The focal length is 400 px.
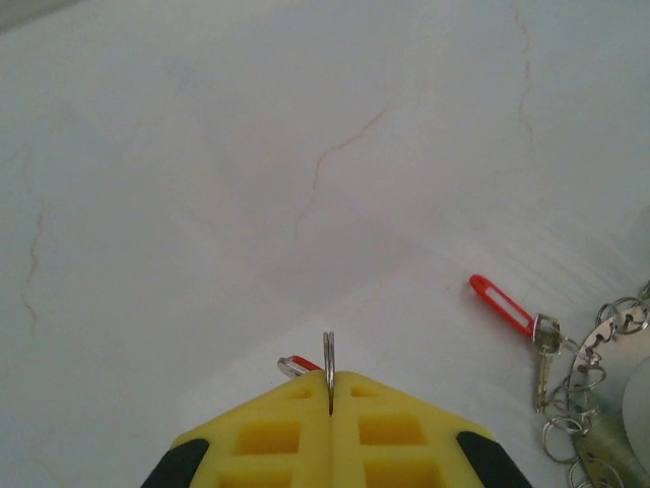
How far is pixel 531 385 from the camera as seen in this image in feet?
0.732

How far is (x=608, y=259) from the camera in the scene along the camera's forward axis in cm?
25.0

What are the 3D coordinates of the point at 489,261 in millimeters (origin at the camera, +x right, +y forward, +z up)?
(104, 255, -12)

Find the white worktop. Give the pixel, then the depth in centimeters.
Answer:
(203, 203), 28.5 centimeters

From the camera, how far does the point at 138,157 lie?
1.002 feet

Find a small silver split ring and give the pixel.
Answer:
[328, 355]

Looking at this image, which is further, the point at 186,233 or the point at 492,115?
the point at 492,115

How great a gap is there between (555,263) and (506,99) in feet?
0.448

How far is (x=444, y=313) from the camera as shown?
24.3 centimetres

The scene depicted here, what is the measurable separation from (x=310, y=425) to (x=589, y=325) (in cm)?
23.1

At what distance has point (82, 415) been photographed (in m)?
0.231

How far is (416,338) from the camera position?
0.238 metres

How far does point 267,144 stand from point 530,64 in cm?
22.2

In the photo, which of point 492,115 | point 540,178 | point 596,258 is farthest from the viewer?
point 492,115

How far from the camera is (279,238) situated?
10.63 inches

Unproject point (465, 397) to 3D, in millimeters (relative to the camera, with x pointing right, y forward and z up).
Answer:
(79, 223, -86)

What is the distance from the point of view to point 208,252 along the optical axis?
269mm

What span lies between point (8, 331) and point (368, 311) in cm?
23.1

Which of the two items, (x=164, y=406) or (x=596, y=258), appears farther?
(x=596, y=258)
